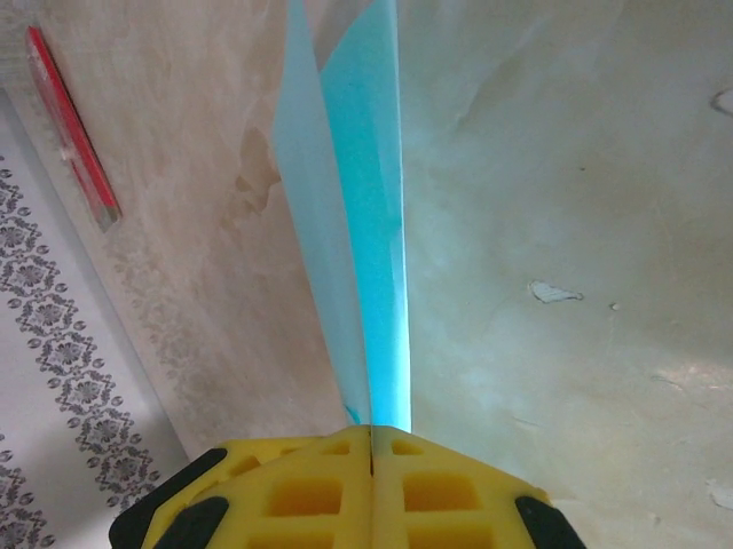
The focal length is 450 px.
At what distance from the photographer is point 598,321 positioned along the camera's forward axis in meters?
0.099

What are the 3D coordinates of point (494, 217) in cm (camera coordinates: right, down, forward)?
(3.1, -1.5, 10.9)

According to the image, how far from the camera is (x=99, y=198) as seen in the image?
39.5 cm

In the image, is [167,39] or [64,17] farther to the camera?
[64,17]

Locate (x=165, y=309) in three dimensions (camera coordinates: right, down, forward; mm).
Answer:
(-177, 26, 394)

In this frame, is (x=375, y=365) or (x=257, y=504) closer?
(x=257, y=504)

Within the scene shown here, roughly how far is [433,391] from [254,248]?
11.0 cm

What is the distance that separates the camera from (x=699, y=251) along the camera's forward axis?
0.262ft

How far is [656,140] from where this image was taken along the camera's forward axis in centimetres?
7.9

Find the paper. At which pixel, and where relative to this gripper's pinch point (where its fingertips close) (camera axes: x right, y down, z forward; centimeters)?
(357,229), offset (-0.3, -5.1, 4.7)

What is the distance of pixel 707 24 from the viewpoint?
6.8 cm

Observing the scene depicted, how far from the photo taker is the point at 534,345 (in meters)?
0.115

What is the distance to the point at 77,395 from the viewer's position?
60.4 centimetres

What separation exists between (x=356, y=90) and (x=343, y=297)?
0.225 ft

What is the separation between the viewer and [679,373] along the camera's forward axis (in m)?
0.090

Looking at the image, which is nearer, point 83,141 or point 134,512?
point 134,512

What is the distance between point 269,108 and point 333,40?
44mm

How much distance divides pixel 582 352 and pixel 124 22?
0.262 m
